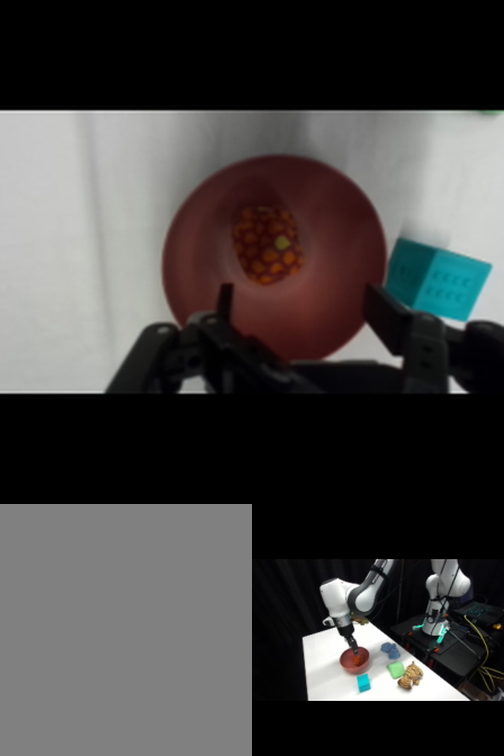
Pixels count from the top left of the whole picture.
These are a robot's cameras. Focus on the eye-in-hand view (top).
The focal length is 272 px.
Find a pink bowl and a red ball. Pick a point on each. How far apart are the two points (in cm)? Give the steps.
Pink bowl: pixel (203, 225), depth ≈ 23.8 cm
Red ball: pixel (269, 243), depth ≈ 24.1 cm
Gap in the image plane ≈ 5.9 cm
Depth gap = 24.1 - 23.8 = 0.3 cm
Distance = √(gap in the image plane² + depth gap²) = √(5.9² + 0.3²) = 5.9 cm
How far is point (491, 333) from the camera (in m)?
0.103
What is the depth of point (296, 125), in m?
0.242
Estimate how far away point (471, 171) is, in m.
0.261
